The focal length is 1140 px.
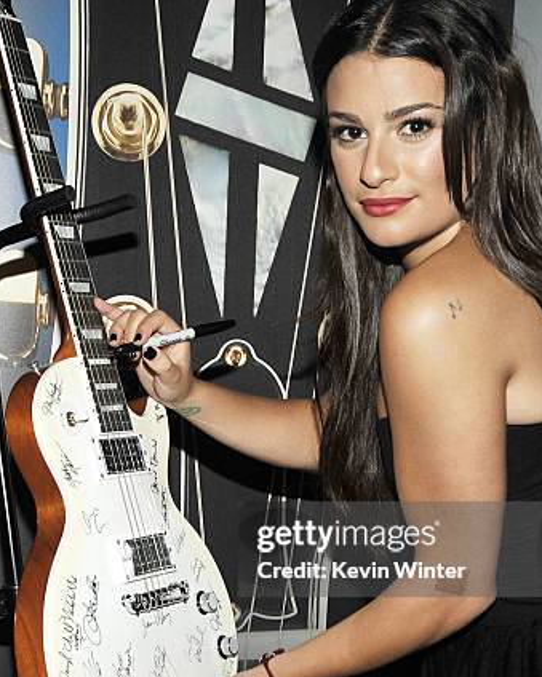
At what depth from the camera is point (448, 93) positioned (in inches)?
56.7

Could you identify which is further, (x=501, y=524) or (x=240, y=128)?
(x=240, y=128)

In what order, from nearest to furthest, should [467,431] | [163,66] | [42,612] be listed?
1. [467,431]
2. [42,612]
3. [163,66]

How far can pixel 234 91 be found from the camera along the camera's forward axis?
7.43 ft

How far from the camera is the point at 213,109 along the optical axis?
2240 millimetres

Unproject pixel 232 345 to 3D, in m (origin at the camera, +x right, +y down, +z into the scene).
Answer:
(-0.08, 0.01, 2.30)

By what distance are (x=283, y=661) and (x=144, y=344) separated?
0.58 metres

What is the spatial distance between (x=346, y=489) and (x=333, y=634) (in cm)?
38

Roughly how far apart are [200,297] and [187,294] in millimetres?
31

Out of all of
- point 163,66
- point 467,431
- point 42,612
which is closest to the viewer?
point 467,431

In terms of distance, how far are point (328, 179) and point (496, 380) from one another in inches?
22.8

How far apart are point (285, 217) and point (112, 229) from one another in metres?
0.39

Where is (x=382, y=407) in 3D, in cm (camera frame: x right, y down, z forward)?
(16, 10, 165)

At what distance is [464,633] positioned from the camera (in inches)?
57.6

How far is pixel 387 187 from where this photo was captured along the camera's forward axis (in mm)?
1480

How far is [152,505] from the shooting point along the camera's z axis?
1751 mm

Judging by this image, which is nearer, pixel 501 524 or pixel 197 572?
pixel 501 524

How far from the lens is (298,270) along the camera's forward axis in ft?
7.75

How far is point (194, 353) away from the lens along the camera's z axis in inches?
88.4

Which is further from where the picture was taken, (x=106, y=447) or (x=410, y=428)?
(x=106, y=447)

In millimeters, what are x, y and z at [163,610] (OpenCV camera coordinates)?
(-161, 411, 1701)

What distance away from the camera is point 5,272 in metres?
2.05

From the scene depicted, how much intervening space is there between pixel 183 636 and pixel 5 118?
95 centimetres
